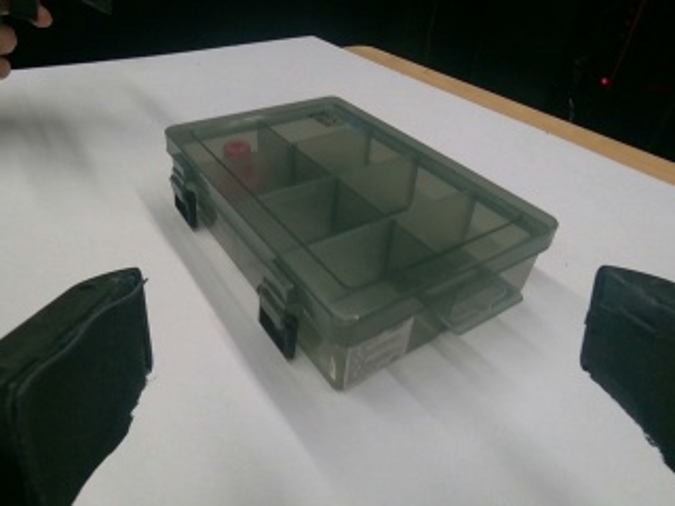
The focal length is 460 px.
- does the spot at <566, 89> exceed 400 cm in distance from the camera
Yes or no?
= no
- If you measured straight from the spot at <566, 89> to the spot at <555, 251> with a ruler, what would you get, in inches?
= 66.5
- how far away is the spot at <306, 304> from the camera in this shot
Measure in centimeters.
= 18.4
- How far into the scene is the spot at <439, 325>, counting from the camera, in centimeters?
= 21.8
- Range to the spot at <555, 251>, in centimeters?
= 28.8
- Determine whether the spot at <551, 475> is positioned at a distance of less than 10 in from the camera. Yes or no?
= yes
